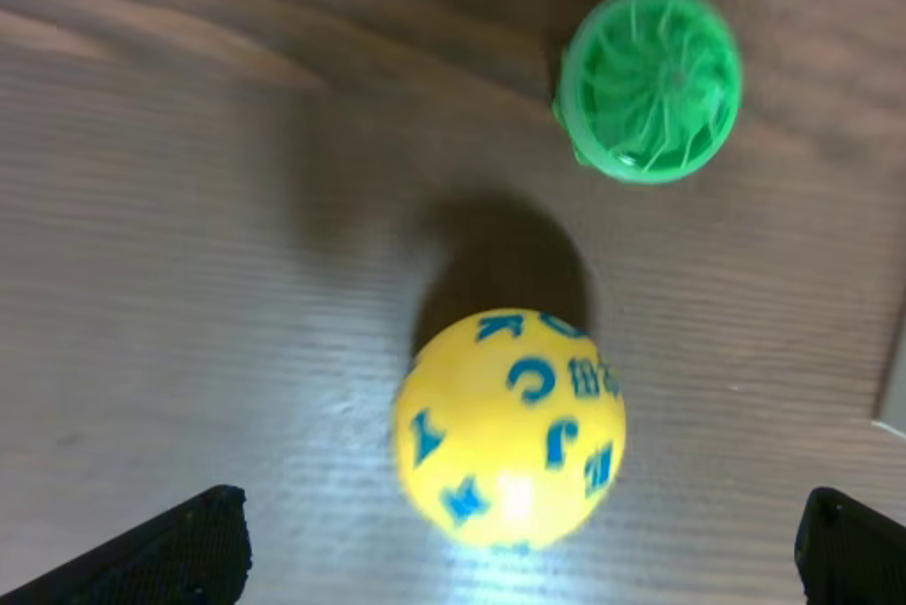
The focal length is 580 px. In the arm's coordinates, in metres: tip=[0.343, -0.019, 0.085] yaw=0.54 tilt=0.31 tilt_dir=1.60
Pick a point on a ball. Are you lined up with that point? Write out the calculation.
Ball: pixel (511, 451)
Spot straight below the gripper: (485, 429)
Gap right in the image ≈ 0.006 m
Gap up in the image ≈ -0.005 m
Image right, in the arm's axes = (cos(yaw), sin(yaw)) = (cos(0.54), sin(0.54)) = (0.858, 0.514)
Image up, in the arm's axes = (-sin(yaw), cos(yaw)) = (-0.514, 0.858)
Move = gap right · image right + gap up · image up = 0.006 · (0.858, 0.514) + (-0.005) · (-0.514, 0.858) = (0.008, -0.001) m
Goal = tip + move = (0.343, -0.019) + (0.008, -0.001) = (0.351, -0.020) m
Length of the move = √(0.008² + (-0.001)²) = 0.008 m
Lined up (within 0.02 m)? 0.008 < 0.02, so yes
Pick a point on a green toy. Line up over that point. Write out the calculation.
Green toy: pixel (648, 84)
Spot straight below the gripper: (485, 429)
Gap right in the image ≈ 0.048 m
Gap up in the image ≈ 0.083 m
Image right, in the arm's axes = (cos(yaw), sin(yaw)) = (cos(0.54), sin(0.54)) = (0.858, 0.514)
Image up, in the arm's axes = (-sin(yaw), cos(yaw)) = (-0.514, 0.858)
Move = gap right · image right + gap up · image up = 0.048 · (0.858, 0.514) + 0.083 · (-0.514, 0.858) = (-0.001, 0.096) m
Goal = tip + move = (0.343, -0.019) + (-0.001, 0.096) = (0.342, 0.077) m
Length of the move = √((-0.001)² + 0.096²) = 0.096 m
Lined up already (within 0.02 m)? 0.096 ≥ 0.02, so no
